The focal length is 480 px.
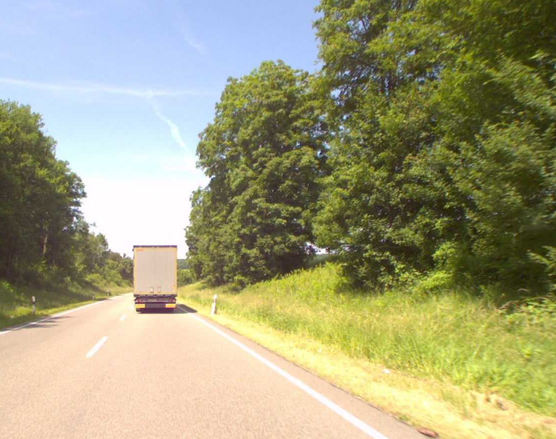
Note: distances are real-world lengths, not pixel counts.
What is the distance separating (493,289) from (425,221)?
14.7 feet

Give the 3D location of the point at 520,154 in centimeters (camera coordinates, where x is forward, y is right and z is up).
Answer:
(1047, 414, 107)

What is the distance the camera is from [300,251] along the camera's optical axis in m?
38.7

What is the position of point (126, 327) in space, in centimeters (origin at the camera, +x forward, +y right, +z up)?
(1750, -583, -404)

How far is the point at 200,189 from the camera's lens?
46950mm

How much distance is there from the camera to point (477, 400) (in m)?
6.91

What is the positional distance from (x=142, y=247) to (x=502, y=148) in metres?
21.2

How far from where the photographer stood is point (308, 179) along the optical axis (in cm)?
3924

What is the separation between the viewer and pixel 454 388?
7.97 metres

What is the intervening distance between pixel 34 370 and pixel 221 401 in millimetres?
4039

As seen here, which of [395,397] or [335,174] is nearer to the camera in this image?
[395,397]

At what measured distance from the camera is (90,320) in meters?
21.1

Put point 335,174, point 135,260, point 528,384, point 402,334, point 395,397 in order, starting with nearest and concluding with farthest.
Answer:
point 395,397 → point 528,384 → point 402,334 → point 335,174 → point 135,260

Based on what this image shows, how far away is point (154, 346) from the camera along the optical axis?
11754 mm

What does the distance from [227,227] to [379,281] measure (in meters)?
22.6

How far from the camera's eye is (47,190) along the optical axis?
155ft

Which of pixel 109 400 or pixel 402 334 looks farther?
pixel 402 334

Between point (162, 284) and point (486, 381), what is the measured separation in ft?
66.8

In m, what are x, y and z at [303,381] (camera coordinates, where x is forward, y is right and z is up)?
(7.75, 0.36, -2.53)

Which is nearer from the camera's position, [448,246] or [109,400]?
[109,400]

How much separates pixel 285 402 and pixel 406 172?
550 inches

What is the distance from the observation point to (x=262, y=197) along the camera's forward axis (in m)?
41.6

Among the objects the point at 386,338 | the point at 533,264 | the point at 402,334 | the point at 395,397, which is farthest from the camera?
the point at 533,264
